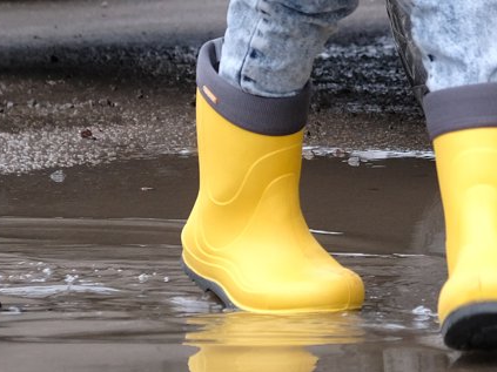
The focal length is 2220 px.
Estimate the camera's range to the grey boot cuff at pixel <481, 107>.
It's 1.75 m away.
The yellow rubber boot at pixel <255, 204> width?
My estimate is 0.10 m.
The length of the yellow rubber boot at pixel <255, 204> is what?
0.24 m.
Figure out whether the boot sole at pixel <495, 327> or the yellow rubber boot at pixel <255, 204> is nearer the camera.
The boot sole is nearer.
